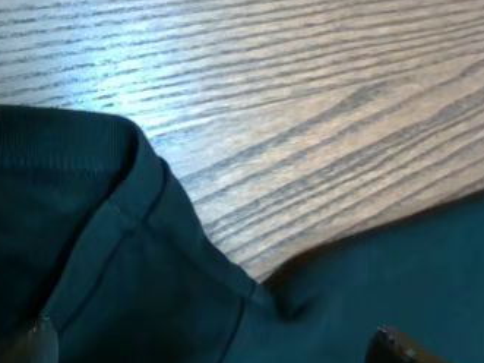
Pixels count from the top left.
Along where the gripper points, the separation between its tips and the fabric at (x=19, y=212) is 7 centimetres.
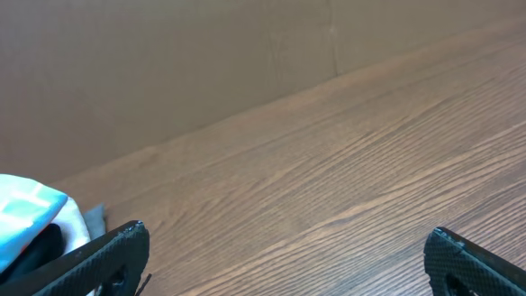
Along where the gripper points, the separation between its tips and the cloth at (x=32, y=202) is 15 centimetres.
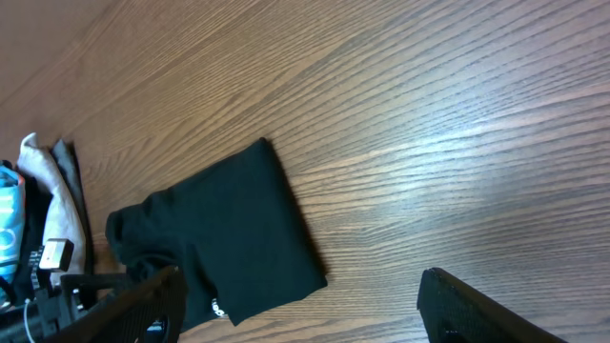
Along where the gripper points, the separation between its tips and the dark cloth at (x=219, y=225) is 25 centimetres.
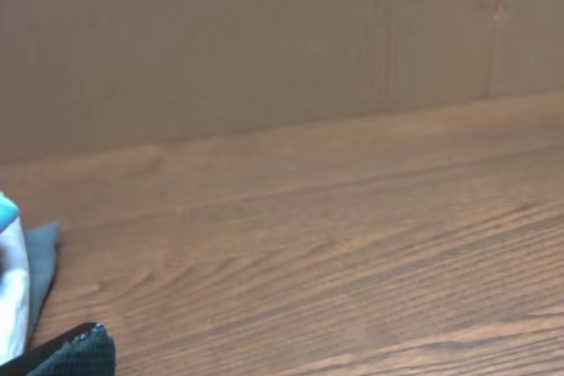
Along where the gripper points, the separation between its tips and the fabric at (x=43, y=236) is 26 centimetres.
